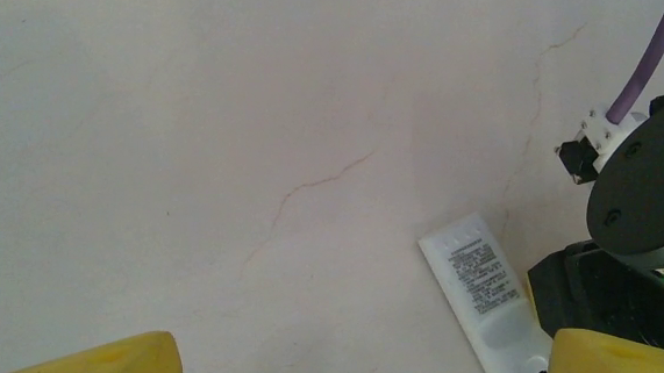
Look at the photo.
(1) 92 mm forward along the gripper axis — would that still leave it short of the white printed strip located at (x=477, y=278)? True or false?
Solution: True.
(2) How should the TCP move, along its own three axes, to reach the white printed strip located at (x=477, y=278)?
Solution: 74 mm right, 110 mm down, 170 mm forward.
